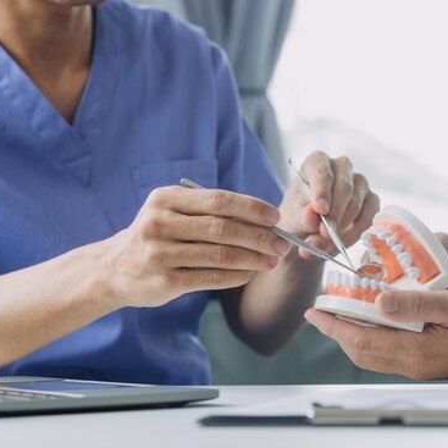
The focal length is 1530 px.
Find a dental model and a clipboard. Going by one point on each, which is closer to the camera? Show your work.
Dental model: at (398, 269), depth ≈ 105.6 cm
Clipboard: at (422, 416), depth ≈ 80.9 cm
Compare the depths: 80.9 < 105.6
Closer to the camera: clipboard
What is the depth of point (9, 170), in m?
1.25
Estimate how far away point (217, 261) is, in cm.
101.9
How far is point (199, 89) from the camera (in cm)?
138.3
